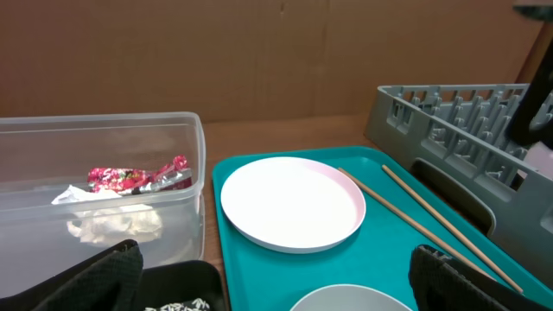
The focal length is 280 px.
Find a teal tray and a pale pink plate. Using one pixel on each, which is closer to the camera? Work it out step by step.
Teal tray: at (271, 276), depth ≈ 28.2 cm
Pale pink plate: at (292, 202), depth ≈ 37.6 cm
Compare the depths: 28.2 < 37.6
Closer: teal tray
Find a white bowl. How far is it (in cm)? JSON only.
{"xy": [348, 297], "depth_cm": 22.4}
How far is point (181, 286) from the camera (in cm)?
24.6
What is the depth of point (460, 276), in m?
0.071
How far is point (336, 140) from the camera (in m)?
0.569
